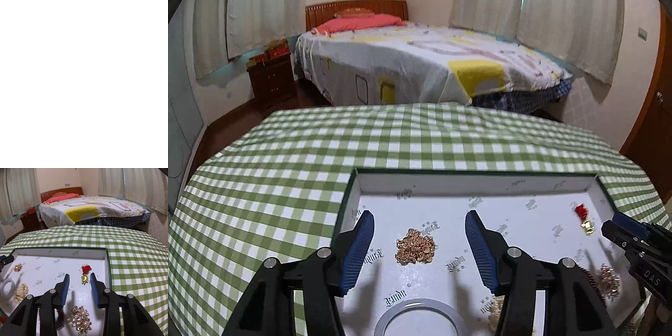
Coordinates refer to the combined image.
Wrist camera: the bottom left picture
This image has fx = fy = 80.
<question>Out of point x=18, y=216 and the red-tasselled gold charm at x=85, y=274, which is closer in?</question>
<answer>the red-tasselled gold charm at x=85, y=274</answer>
<question>Looking at this photo, is point x=61, y=216 or the green checked tablecloth at x=140, y=265 farther from where the picture was taken?</question>
<answer>point x=61, y=216</answer>
<question>In this picture, how far from the camera is point x=21, y=291?</question>
<answer>12.4 centimetres</answer>
<question>Give me the direct distance from point x=54, y=272 to point x=18, y=216.</question>
<answer>251.4 centimetres</answer>
<question>Find the depth of point x=70, y=265.</question>
<answer>19.5 centimetres</answer>
<question>Compare point x=98, y=192 with point x=54, y=272: which one is closer to the camera?</question>
<answer>point x=54, y=272</answer>
<question>What's the z-distance of point x=90, y=216 from the camera?</question>
<answer>47.7 centimetres</answer>
